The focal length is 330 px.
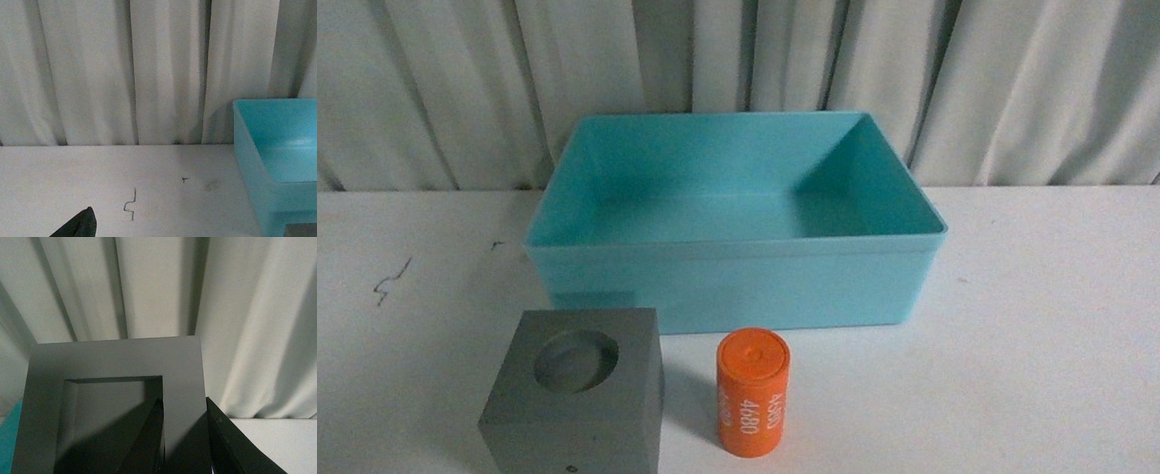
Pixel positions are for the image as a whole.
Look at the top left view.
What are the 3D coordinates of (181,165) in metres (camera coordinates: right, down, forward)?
(0.041, 0.084, 0.566)

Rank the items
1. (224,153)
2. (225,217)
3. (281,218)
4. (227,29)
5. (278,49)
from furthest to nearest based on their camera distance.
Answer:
(224,153), (278,49), (227,29), (225,217), (281,218)

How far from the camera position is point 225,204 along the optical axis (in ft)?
1.548

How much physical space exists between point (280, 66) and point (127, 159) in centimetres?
31.6

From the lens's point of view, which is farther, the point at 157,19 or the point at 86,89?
the point at 86,89

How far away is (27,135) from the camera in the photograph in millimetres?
629

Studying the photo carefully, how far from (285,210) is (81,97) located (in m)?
0.382

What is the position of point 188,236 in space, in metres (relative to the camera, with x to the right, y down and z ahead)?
(0.041, 0.159, 0.423)

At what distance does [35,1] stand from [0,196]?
0.302 metres

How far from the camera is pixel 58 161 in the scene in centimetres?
59.9

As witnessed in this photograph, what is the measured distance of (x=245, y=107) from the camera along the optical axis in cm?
55.9

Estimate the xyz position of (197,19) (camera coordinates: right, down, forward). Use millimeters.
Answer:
(60, -150, 506)

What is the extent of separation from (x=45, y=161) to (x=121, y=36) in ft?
0.858

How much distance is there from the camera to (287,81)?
564 mm

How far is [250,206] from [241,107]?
178mm

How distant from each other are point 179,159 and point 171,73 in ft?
0.501

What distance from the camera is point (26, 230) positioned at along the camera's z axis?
0.454m

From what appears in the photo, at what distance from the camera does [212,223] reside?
44.1 centimetres

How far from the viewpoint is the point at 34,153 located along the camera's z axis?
2.039 feet

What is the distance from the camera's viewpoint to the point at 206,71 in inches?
21.48

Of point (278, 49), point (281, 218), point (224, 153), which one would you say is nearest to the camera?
point (281, 218)

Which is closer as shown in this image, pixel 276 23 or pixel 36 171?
pixel 276 23

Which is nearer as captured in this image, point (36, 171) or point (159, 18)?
point (159, 18)
